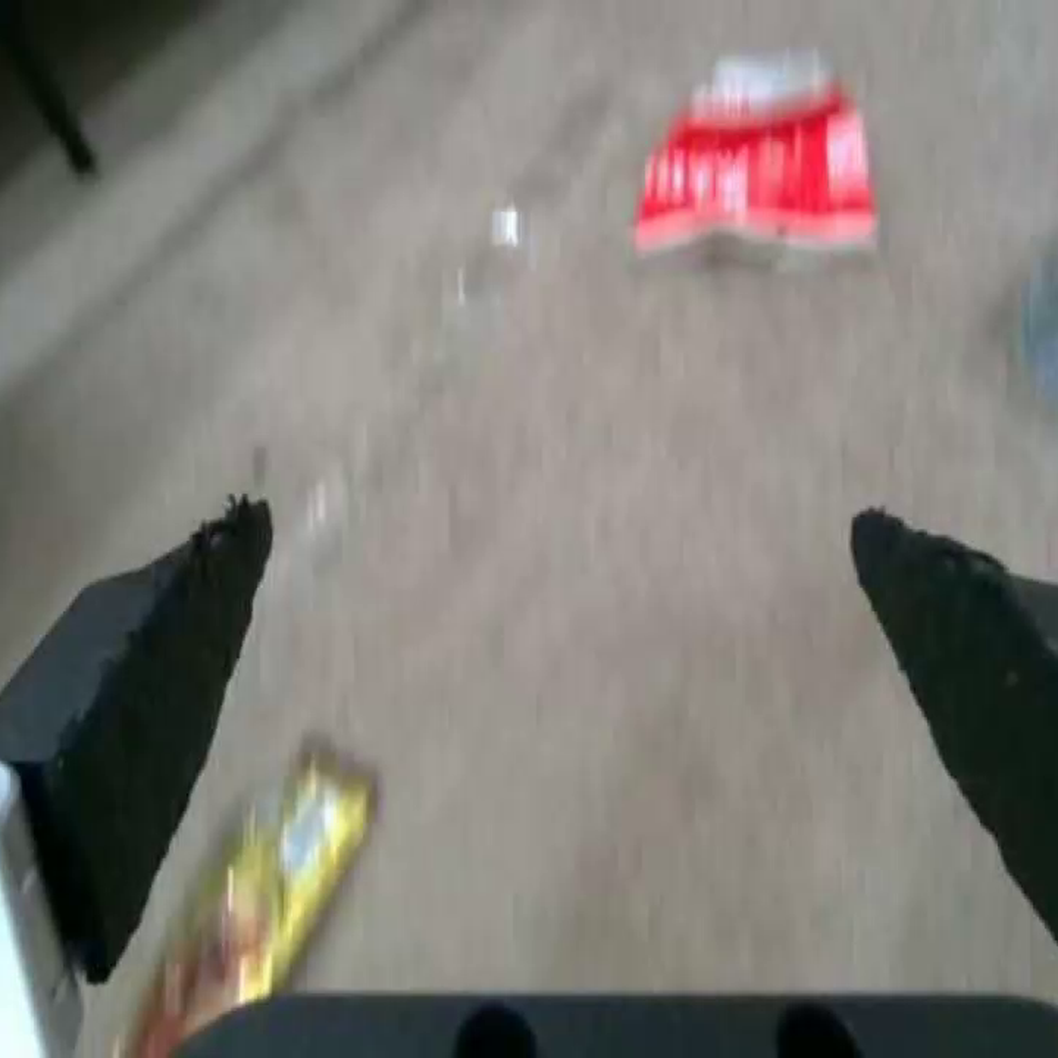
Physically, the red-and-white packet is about 14 centimetres in length.
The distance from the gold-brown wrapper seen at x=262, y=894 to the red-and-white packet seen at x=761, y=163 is 46 centimetres.
